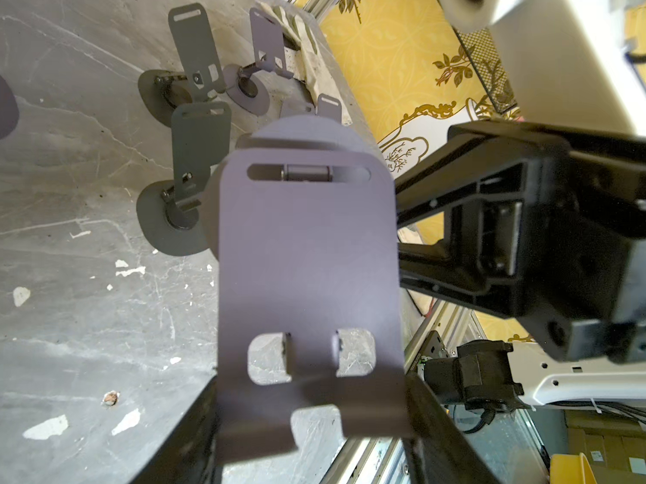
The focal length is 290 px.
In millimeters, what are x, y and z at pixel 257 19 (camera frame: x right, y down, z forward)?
(-90, -286, 379)

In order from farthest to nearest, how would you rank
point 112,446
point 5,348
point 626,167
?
point 112,446
point 5,348
point 626,167

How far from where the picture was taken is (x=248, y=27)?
0.497m

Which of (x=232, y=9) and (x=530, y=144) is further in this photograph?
(x=232, y=9)

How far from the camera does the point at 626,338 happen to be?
0.321ft

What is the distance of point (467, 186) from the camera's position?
0.365 feet

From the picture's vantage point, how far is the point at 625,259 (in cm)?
8.8

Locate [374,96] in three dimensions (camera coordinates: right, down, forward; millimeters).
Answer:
(129, -347, 726)

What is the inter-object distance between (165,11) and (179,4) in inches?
1.46

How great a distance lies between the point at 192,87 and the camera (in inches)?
11.81

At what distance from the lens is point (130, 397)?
230 mm

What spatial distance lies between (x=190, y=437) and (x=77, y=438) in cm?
21.4

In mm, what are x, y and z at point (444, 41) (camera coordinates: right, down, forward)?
(259, -404, 616)

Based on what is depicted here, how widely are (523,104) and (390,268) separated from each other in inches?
3.43

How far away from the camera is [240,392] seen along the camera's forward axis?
0.076 meters

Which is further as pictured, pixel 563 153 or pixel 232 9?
pixel 232 9

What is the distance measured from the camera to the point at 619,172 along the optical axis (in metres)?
0.091

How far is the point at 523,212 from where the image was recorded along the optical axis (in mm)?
106

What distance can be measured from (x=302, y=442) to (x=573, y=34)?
14.28 inches

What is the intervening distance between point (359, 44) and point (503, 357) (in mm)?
694

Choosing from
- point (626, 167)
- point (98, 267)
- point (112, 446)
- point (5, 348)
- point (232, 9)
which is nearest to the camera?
point (626, 167)

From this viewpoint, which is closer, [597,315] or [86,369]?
[597,315]

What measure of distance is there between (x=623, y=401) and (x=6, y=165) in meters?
0.635
